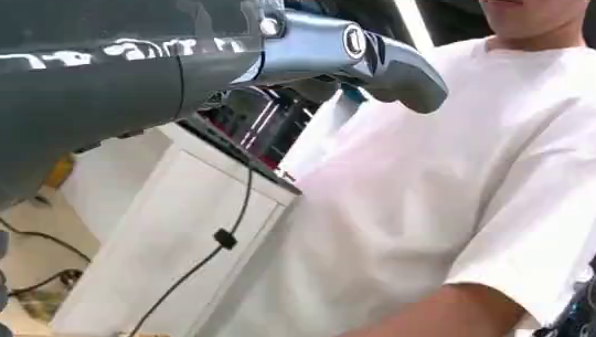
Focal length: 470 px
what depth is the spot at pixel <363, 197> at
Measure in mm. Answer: 649 mm
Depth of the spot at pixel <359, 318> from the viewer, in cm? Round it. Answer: 61 cm
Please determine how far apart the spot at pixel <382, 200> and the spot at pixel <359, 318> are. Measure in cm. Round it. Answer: 16 cm
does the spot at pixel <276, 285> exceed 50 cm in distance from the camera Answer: yep
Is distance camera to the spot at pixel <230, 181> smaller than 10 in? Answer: nope
